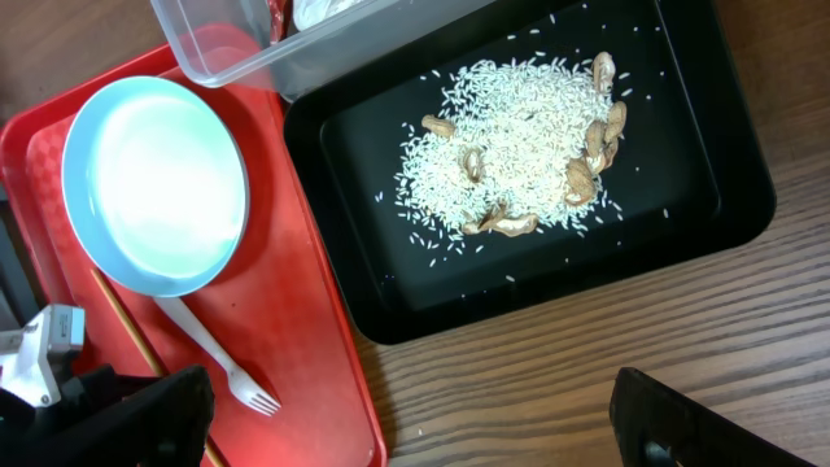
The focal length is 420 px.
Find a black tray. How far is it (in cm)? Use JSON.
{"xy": [687, 170], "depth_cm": 27.3}
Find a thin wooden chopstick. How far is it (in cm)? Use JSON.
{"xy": [125, 318], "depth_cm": 39.4}
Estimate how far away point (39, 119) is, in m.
0.382
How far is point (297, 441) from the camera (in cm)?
37.6
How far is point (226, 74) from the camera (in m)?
0.230
